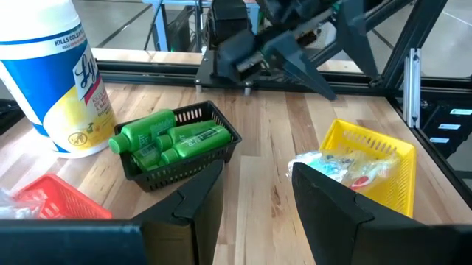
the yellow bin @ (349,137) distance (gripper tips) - 12.0 inches.
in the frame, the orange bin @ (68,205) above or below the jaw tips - Below.
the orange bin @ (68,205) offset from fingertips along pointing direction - 5.6 inches.
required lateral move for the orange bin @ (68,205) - Left.
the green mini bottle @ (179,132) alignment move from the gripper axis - Left 3.7 inches, down 2.3 inches.
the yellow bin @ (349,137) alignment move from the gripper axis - Right 6.4 inches, down 2.9 inches.
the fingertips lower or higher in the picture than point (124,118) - Lower.
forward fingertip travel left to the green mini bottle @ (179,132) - 8.8 inches.
